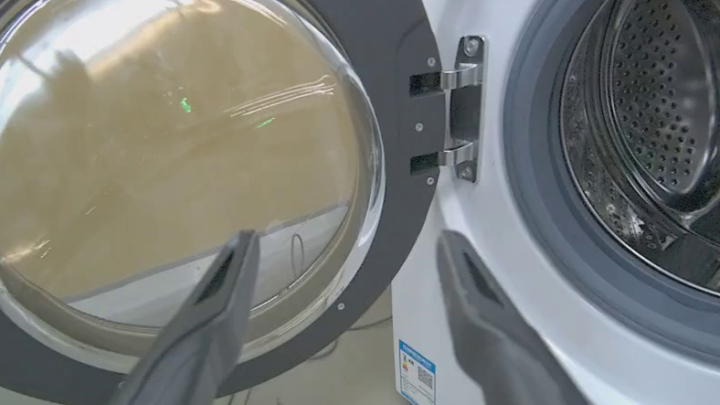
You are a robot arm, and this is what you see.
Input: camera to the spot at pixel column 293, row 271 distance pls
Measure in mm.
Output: It's 354 mm away.
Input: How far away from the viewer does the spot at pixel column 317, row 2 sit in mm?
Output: Roughly 330 mm.
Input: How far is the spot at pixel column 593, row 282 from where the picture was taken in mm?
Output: Roughly 404 mm from the viewpoint.
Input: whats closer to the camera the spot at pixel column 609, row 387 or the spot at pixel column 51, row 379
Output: Closer: the spot at pixel column 51, row 379
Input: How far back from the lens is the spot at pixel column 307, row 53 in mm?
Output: Roughly 313 mm from the viewpoint.
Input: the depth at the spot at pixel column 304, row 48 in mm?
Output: It's roughly 312 mm from the lens.
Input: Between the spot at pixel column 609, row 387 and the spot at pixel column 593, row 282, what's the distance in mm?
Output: 102 mm or so.
